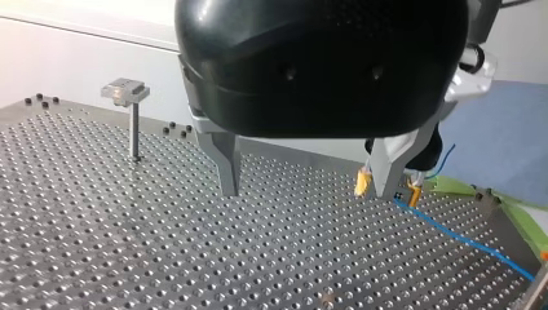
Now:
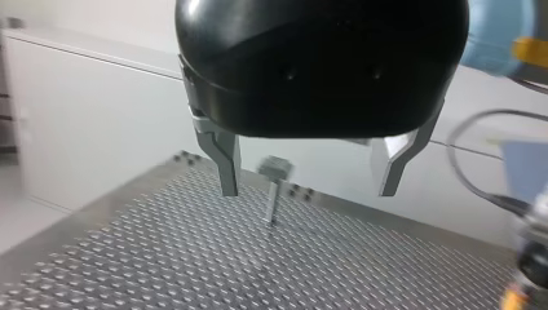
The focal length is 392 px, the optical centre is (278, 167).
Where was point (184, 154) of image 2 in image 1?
[38, 97]
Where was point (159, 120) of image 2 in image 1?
[30, 75]
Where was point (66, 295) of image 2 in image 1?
out of view
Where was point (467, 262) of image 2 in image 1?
[342, 181]
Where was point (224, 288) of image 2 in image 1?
[60, 225]
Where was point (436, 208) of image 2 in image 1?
[333, 148]
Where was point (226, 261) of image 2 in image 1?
[70, 198]
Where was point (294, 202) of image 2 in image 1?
[166, 138]
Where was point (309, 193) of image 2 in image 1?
[186, 129]
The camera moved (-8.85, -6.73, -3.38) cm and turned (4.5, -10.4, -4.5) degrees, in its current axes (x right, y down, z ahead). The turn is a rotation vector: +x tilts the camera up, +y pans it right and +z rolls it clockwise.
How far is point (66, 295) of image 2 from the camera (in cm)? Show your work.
In image 1: out of view, so can't triangulate
Depth by eye ~ 42.2 cm
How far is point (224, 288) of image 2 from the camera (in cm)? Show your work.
In image 1: (60, 225)
Lens distortion: small
Without the rotation = (60, 225) rotated by (-4.5, 10.4, 4.5) degrees = (139, 237)
Disparity in x = 139 - 224 = -85 px
Pixels from centre = 139 - 278 = -139 px
Depth = (focal length * move right - pixels from centre * move ahead) / disparity = (392 * (-8.85) - (-139) * (-3.38)) / (-85) = (-3469.2 - 469.82) / (-85) = -3939.02 / (-85) = 46.3 cm
